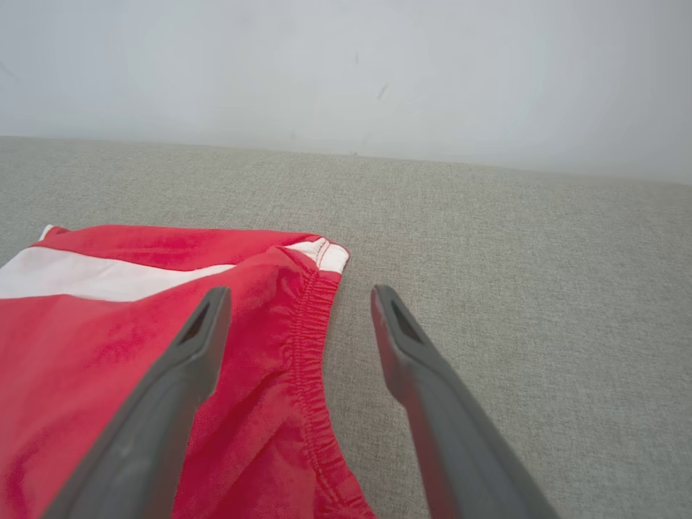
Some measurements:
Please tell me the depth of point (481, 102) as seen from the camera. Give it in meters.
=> 0.407
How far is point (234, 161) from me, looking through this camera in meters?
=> 0.323
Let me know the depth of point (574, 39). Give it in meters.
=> 0.349
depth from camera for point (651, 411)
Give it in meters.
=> 0.177
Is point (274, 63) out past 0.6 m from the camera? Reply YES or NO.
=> NO.
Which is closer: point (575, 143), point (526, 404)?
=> point (526, 404)
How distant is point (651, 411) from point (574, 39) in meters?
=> 0.341
